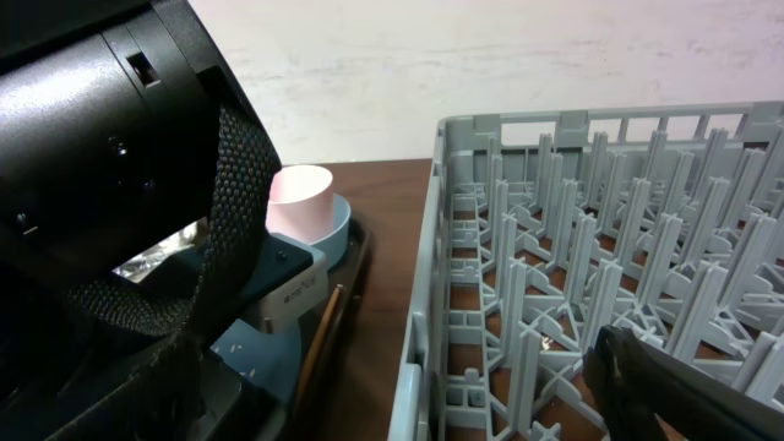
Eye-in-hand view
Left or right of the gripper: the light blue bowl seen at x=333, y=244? Easy: left.
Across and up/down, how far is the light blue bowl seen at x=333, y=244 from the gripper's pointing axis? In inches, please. It's 2.1 inches left and 4.2 inches down.
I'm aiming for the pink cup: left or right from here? Left for the pink cup.
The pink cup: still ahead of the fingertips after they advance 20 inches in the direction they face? No.
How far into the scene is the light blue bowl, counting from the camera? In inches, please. The depth is 14.7 inches.
